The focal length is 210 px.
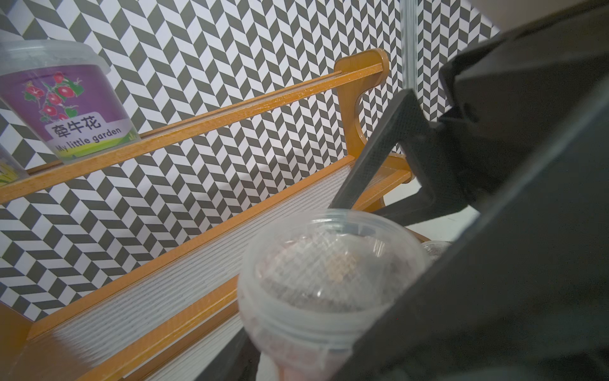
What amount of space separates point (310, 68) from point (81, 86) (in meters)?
0.45

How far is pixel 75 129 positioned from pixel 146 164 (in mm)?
292

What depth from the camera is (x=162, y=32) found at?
0.36 m

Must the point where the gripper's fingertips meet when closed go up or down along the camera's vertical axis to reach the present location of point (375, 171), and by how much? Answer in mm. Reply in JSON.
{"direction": "up", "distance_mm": 66}

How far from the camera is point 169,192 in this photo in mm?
439

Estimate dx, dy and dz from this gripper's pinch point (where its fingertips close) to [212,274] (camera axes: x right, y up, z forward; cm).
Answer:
(-12.6, -2.6, 14.9)

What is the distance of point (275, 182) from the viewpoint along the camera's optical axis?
558mm

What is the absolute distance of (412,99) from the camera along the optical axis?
10.2 cm

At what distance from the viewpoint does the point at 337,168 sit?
0.38 meters

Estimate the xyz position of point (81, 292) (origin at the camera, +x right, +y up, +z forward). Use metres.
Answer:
(-0.466, -0.160, 0.412)

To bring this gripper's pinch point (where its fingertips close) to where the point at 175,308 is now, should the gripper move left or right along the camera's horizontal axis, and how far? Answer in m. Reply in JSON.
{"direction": "left", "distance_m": 0.151}

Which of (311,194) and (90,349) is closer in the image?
(90,349)

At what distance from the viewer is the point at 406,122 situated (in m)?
0.10

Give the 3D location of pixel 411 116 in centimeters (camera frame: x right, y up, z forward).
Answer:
(4.4, 4.0, 10.4)

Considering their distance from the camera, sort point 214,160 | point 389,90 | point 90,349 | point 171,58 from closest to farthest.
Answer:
point 90,349
point 171,58
point 214,160
point 389,90

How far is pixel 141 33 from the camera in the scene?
34.6cm

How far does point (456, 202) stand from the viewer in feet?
0.39

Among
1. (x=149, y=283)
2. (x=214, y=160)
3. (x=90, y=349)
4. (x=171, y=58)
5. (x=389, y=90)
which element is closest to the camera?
(x=90, y=349)

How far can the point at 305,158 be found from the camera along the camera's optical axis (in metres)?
0.58

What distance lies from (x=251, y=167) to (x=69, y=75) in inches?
14.47

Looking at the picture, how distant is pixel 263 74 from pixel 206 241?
355 mm

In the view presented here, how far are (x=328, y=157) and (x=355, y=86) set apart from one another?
12.03 inches

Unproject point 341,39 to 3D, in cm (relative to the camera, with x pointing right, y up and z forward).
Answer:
(5.1, 38.6, 53.4)

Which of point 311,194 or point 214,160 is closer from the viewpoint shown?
point 311,194

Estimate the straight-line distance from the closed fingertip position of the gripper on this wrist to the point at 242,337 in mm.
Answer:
34

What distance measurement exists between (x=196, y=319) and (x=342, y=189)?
0.18 m
